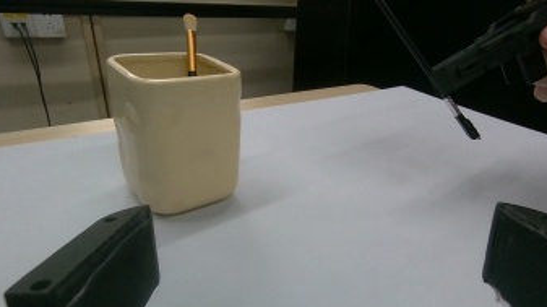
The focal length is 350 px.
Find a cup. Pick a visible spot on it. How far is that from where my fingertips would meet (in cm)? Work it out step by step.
Where the fingertips would meet: at (316, 218), depth: about 11.4 cm
Cup: at (176, 129), depth: about 24.3 cm
Ahead = object depth - fingertip depth = 24.3 - 11.4 = 12.9 cm
Right of the fingertips: about -8.6 cm
Down from the fingertips: about -5.3 cm
Straight-line distance = sqrt(ahead^2 + right^2 + down^2) = sqrt(12.9^2 + (-8.6)^2 + (-5.3)^2) = 16.4 cm
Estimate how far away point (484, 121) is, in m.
0.575
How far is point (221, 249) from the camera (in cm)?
25.8
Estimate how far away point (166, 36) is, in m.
1.421
